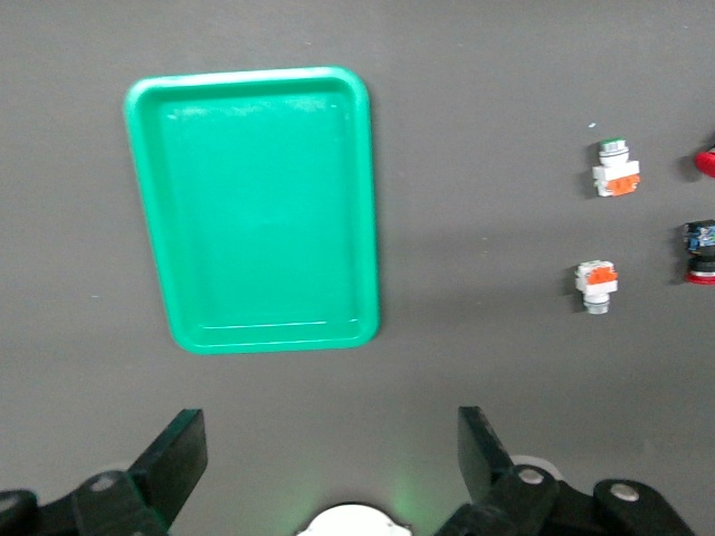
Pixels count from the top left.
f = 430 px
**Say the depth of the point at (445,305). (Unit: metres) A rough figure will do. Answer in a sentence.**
Measured from the camera, the point at (445,305) is 0.57 metres away.

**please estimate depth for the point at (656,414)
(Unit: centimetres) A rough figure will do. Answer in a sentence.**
Along the camera's viewing axis, the point at (656,414) is 62 centimetres out.

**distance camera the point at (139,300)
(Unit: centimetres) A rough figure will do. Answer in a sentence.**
In camera coordinates, the point at (139,300) has a depth of 57 centimetres.

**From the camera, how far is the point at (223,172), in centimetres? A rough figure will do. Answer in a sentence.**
Measured from the camera, the point at (223,172) is 51 centimetres away.

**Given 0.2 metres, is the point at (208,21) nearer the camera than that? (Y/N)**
N

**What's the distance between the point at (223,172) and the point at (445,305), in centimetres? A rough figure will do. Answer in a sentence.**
The distance from the point at (223,172) to the point at (445,305) is 32 centimetres.

